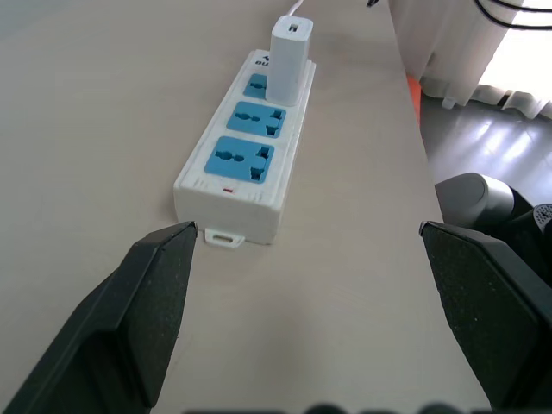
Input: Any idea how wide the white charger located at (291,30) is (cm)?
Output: From the image, the width of the white charger located at (291,30) is estimated at 2.3 cm.
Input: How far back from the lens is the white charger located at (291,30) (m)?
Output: The camera sees the white charger located at (291,30) at a depth of 0.212 m.
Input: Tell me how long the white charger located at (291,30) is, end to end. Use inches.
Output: At its longest, the white charger located at (291,30) measures roughly 2.2 in.
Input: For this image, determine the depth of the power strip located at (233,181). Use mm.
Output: The power strip located at (233,181) lies at roughly 180 mm from the camera.
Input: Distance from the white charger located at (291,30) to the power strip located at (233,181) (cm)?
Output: Taking depth into account, the power strip located at (233,181) and the white charger located at (291,30) are 10.7 cm apart.
